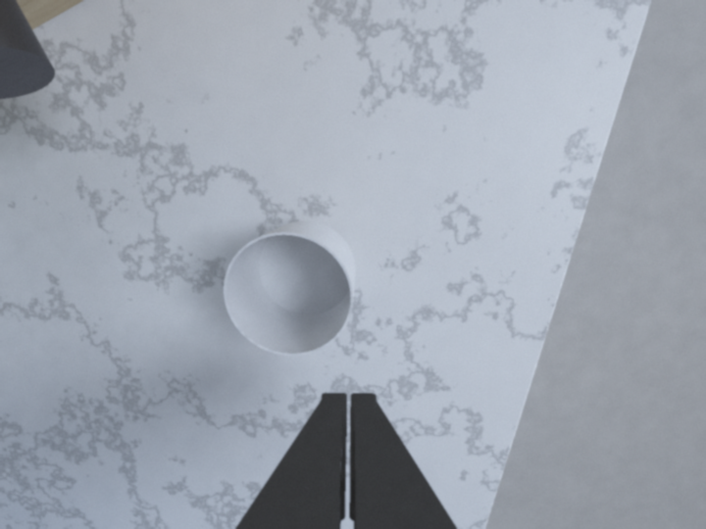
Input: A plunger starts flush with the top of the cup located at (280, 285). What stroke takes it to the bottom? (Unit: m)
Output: 0.040 m
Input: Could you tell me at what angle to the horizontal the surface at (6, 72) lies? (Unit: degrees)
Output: 90 degrees
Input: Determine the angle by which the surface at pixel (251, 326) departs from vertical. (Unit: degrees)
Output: 1 degree
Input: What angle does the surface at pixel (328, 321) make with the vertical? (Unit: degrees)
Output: 1 degree
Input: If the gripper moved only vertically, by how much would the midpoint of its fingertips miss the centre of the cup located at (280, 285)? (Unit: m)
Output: 0.042 m
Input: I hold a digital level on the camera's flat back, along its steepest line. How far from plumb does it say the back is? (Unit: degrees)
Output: 75 degrees
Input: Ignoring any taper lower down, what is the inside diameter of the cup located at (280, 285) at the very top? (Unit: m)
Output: 0.052 m
